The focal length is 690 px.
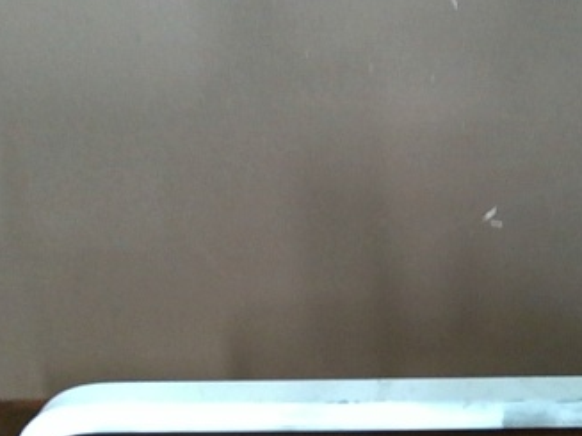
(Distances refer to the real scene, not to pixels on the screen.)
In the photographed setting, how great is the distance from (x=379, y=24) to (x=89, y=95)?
0.121m

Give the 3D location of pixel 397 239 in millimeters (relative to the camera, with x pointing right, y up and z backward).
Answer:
(47, -10, -300)

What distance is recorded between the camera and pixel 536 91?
27.8cm

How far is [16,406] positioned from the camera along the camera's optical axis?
332mm

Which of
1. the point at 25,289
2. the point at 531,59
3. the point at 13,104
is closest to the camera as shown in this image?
the point at 531,59

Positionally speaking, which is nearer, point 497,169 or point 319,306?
point 497,169

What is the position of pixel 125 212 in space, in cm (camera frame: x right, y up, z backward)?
(-7.1, 0.2, -30.6)

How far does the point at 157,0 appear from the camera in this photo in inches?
11.03

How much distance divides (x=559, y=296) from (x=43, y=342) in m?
0.239

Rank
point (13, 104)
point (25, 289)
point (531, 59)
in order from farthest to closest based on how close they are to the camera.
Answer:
point (25, 289)
point (13, 104)
point (531, 59)

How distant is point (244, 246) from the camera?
0.306 m

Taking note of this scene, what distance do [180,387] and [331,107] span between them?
14.9cm

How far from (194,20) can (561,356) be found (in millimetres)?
218

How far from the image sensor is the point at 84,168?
0.990 ft

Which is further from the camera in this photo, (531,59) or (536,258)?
(536,258)

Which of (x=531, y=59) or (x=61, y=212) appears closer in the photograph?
(x=531, y=59)

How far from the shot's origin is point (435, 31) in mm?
275

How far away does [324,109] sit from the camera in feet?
0.940

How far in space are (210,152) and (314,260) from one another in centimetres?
6.4

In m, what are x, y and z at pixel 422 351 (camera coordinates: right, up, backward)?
(0.061, -0.062, -0.314)

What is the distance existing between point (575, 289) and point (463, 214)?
6.3 centimetres

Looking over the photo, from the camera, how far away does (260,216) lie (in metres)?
0.301

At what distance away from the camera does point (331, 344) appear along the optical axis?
12.45 inches
